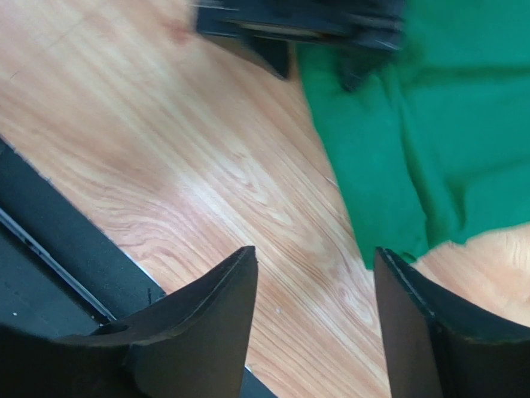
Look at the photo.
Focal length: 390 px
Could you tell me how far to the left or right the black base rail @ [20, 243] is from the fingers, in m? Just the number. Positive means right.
-0.172

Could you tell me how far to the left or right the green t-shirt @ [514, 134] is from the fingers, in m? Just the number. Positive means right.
0.130

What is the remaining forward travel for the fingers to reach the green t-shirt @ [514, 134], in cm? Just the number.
11.8

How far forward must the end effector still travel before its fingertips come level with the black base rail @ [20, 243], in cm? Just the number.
4.6

